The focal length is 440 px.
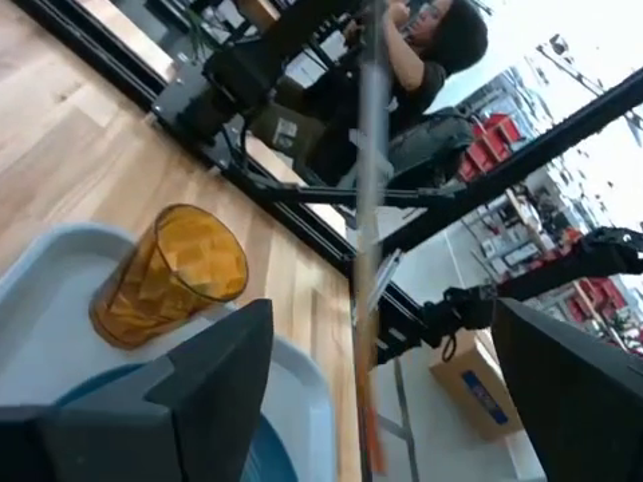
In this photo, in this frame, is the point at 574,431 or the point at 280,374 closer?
the point at 574,431

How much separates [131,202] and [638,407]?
1.664 feet

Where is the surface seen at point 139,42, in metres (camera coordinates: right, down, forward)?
(-0.271, -0.298, 0.666)

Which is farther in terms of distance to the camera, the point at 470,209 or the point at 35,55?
the point at 470,209

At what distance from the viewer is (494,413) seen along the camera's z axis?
9.809 ft

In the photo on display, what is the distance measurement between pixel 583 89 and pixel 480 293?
4.857 metres

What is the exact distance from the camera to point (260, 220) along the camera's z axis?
678mm

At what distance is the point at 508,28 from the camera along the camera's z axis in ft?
15.176

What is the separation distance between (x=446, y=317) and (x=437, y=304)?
39 mm

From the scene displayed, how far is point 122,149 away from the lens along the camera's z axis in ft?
1.726

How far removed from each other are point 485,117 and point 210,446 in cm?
542.2

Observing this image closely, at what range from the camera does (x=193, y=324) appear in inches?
18.14

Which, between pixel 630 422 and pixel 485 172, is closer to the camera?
pixel 630 422

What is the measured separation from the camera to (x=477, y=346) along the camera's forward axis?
9.660ft

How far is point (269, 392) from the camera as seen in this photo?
48.8cm

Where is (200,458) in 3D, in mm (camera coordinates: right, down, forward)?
(-18, 33, 67)

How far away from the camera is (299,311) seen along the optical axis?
625 mm
